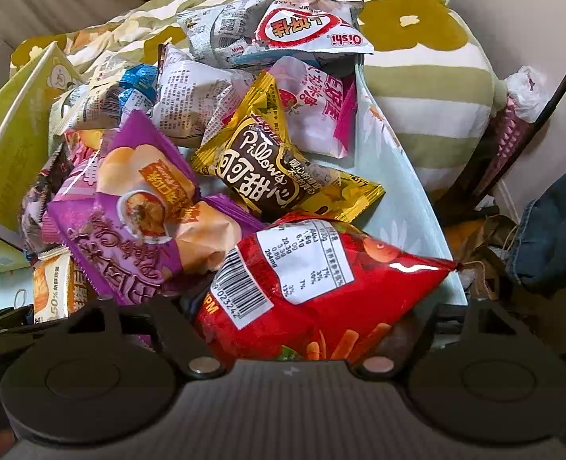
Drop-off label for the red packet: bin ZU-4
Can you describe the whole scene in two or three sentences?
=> A pale blue container is piled with shiny snack packets in red, purple, gold, pink and silver. Black gripper parts show along the bottom edge of the view. Patterned fabric in green, cream and white lies behind the container.
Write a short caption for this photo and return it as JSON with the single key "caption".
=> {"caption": "A gripper's view of a pale blue container full of colourful snack packets"}
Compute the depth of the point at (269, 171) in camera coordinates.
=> Maybe 161 millimeters.
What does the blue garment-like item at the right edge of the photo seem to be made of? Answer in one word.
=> Denim
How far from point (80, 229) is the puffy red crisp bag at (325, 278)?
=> Best guess: 131 millimeters.
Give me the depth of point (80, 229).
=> Roughly 133 millimeters from the viewpoint.
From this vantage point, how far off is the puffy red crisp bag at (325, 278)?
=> I'd estimate 92 millimeters.
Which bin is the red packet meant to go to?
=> The red packet should go to bin ZU-4.
